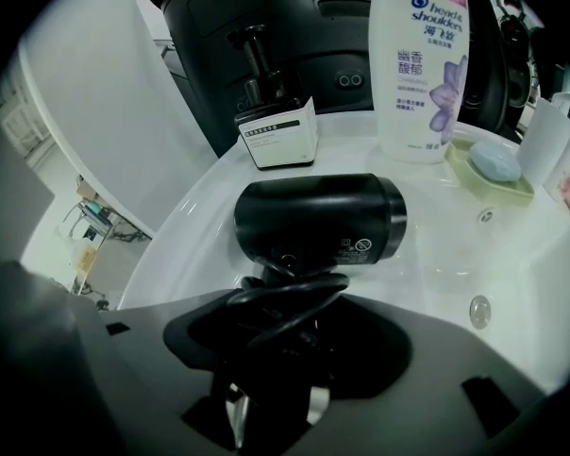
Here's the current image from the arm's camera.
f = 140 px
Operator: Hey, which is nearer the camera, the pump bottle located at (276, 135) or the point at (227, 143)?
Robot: The pump bottle located at (276, 135)
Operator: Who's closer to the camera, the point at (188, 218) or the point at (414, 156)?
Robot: The point at (414, 156)
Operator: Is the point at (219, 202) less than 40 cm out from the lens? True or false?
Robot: True
